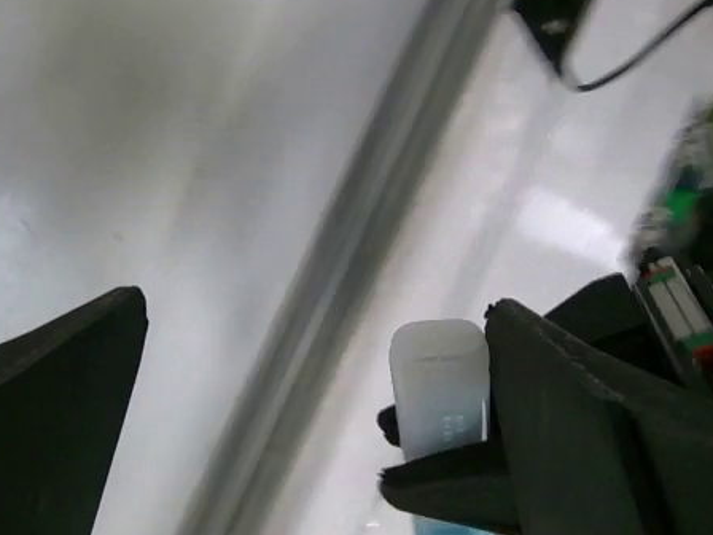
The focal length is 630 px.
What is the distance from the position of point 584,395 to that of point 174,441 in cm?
25.2

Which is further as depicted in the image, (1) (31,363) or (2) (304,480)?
(2) (304,480)

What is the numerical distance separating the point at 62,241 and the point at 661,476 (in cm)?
20.4

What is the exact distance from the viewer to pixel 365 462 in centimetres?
45.7

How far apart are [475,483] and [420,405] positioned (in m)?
0.023

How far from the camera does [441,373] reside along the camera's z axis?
0.164m

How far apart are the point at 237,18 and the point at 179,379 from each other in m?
0.161

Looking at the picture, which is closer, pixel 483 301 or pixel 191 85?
pixel 191 85

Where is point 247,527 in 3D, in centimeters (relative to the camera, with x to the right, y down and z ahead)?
(-6.6, 15.6, 37.9)

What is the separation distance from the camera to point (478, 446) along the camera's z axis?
165 mm

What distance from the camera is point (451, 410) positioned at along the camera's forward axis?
167mm

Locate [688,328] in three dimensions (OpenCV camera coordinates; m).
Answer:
(0.084, 0.015, 0.161)

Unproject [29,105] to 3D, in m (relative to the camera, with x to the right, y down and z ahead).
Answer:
(-0.104, -0.051, 0.191)

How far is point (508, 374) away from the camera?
0.129 m

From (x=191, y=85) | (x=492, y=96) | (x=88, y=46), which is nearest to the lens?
(x=88, y=46)

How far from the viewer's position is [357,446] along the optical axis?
438 millimetres

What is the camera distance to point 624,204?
72.5cm

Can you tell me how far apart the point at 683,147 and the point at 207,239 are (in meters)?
0.750

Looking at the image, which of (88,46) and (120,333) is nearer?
(120,333)

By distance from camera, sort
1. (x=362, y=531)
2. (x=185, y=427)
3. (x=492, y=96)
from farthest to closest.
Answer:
(x=362, y=531) > (x=492, y=96) > (x=185, y=427)

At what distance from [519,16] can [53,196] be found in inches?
11.68

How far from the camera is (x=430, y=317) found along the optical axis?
44.9 centimetres

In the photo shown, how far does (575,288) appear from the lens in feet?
2.302
